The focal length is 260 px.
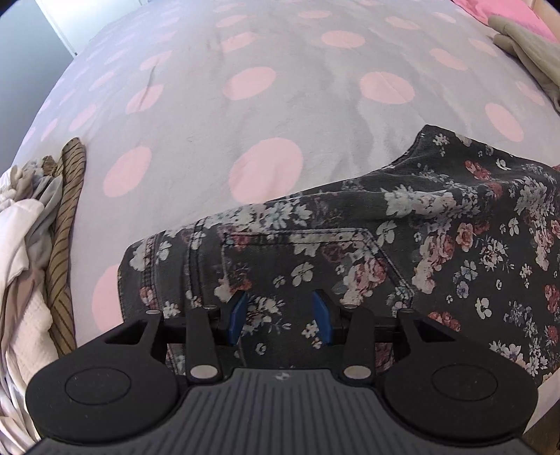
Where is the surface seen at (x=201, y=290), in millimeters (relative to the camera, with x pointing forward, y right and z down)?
(165, -52, 38)

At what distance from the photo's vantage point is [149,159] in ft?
0.89

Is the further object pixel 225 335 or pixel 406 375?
pixel 225 335

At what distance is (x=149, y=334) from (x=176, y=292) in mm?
95

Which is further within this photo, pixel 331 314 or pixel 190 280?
pixel 190 280

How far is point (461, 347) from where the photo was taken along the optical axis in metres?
0.06

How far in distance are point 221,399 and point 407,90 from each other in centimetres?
32.6

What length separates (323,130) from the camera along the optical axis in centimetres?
23.8

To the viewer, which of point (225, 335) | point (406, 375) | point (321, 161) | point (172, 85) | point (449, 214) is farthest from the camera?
point (172, 85)

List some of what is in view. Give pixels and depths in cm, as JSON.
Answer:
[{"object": "polka-dot bed", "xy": [263, 105], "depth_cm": 26.3}]

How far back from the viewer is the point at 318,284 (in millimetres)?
164

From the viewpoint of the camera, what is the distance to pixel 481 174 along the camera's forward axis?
0.594ft

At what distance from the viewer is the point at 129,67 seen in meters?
0.40

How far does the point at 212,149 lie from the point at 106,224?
149 mm

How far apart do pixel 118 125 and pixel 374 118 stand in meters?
0.36

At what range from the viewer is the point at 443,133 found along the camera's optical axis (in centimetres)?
19.5

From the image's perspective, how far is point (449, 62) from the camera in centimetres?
26.0

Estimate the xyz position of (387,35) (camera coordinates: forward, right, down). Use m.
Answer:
(0.299, 0.173, -0.315)
